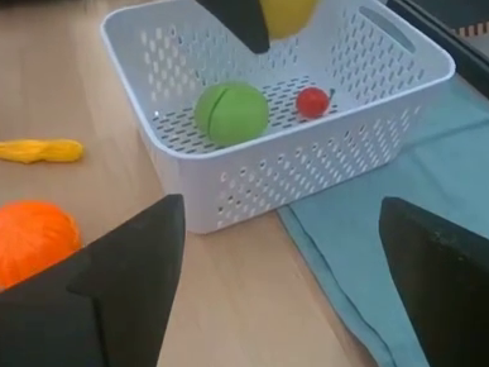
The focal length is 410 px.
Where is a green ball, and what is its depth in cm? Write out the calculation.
Position in the image: (231, 110)
Endpoints: (195, 122), (266, 104)
Span in the image = sqrt((266 - 195)^2 + (122 - 104)^2) = 73 px
True span: about 5.2 cm
Distance = focal length * true span / span in the image = 410 * 5.2 / 73 = 29.2 cm
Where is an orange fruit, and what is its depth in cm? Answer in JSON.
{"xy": [27, 237], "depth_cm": 21.6}
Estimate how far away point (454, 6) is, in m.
2.25
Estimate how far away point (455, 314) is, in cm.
7.6
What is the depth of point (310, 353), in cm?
21.7
